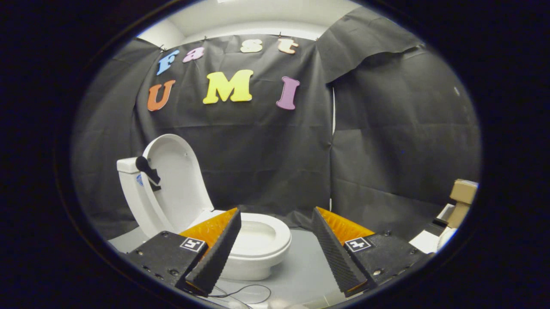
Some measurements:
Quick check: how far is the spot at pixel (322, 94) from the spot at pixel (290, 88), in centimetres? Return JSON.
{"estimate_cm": 26.6}
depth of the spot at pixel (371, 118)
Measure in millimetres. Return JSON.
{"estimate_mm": 639}
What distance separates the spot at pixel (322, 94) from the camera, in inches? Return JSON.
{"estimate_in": 37.7}
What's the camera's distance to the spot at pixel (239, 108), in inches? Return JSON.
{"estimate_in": 38.2}
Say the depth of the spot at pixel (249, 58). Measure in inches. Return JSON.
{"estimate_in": 34.4}
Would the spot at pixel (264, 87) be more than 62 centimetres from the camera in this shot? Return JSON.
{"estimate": true}
